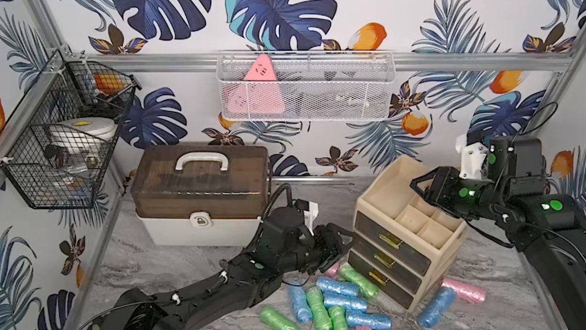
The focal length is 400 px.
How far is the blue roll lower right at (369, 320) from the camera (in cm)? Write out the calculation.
Physical size ≈ 10.5 cm
Opposite edges: (346, 318), (392, 323)
Size in the image = √((392 - 346)² + (323 - 318)²) = 46 px
Distance = focal length × physical size / size in the image = 400 × 10.5 / 46 = 91.3 cm
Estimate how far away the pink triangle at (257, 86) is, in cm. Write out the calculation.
Physical size ≈ 12.6 cm
Opposite edges: (257, 57), (257, 115)
Size in the image = 115 - 57 = 58 px
Distance = focal length × physical size / size in the image = 400 × 12.6 / 58 = 86.9 cm
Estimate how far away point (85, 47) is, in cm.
94.9
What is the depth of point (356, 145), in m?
1.20
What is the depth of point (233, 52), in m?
0.94
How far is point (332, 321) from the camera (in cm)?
91.9
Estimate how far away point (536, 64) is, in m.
0.97
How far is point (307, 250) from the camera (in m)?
0.75
